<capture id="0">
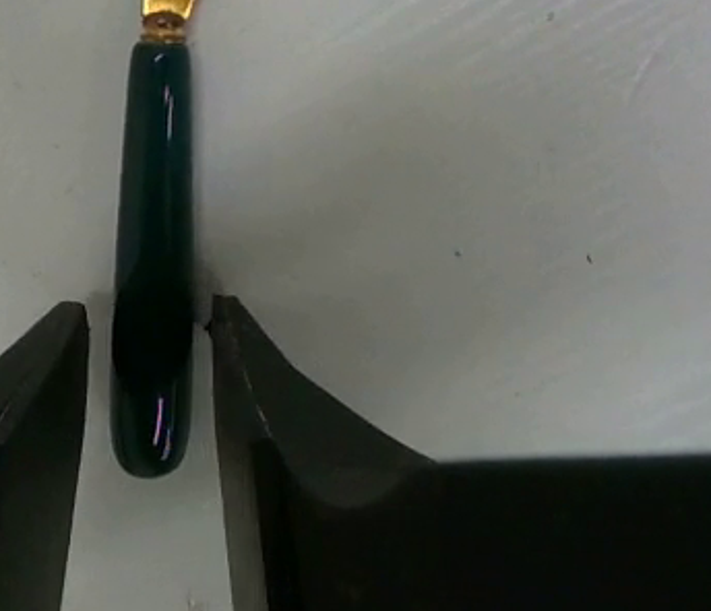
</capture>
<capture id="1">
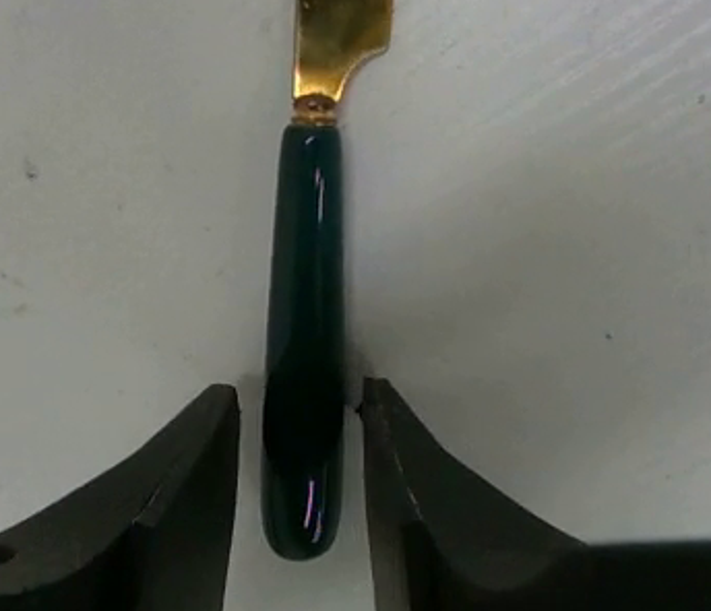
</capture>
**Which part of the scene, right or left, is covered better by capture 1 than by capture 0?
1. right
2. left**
2

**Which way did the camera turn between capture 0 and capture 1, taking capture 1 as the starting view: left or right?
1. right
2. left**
1

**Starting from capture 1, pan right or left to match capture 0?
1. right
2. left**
1

